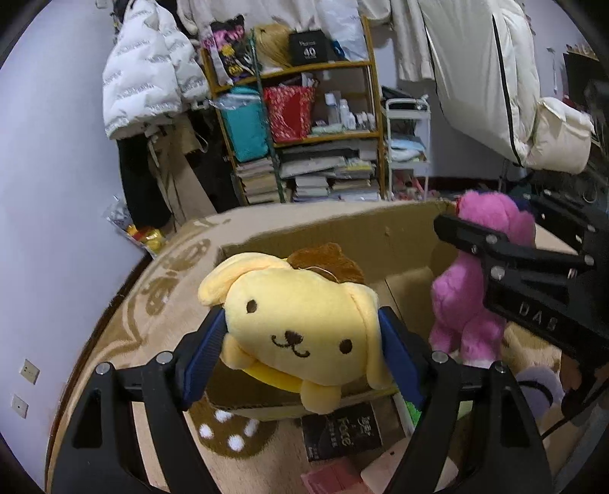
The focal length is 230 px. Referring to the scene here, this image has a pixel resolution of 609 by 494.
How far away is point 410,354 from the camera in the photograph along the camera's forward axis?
70 millimetres

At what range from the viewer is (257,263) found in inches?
4.99

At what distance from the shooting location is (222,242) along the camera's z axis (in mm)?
436

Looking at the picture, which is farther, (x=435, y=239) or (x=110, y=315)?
(x=110, y=315)

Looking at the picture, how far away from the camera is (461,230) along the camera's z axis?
113 millimetres

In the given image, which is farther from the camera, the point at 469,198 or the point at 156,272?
the point at 156,272

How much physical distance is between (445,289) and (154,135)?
1.065 m

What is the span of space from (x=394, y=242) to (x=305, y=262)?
0.505ft

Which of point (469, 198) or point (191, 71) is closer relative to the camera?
point (469, 198)

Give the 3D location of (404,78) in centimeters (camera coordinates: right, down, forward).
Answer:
(48.0, -78.4, 79.8)

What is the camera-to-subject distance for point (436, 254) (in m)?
0.259

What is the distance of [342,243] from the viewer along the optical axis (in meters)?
0.233

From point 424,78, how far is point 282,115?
662mm

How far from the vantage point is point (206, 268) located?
0.369 m

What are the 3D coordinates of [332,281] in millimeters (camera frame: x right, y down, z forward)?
(16, 17, 120)

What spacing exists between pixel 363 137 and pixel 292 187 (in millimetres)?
413

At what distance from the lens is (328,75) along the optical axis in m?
0.957
